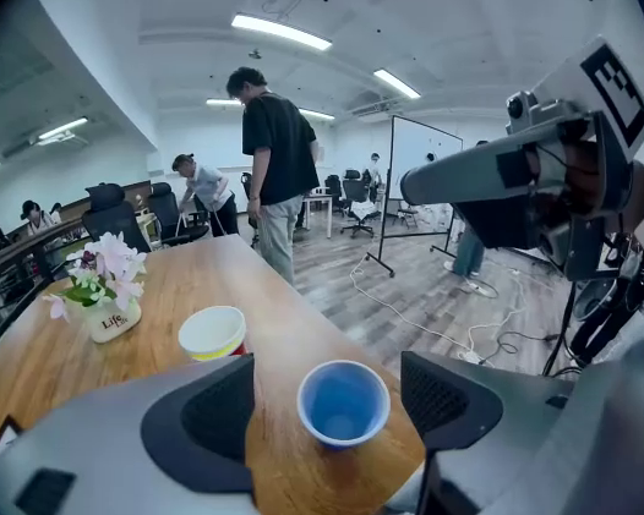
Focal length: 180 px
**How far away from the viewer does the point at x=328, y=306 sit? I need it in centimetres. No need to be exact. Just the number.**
159

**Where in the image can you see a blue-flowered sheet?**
blue-flowered sheet not visible

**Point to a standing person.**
x=274, y=162

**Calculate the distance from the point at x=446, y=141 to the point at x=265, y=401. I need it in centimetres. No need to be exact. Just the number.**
287

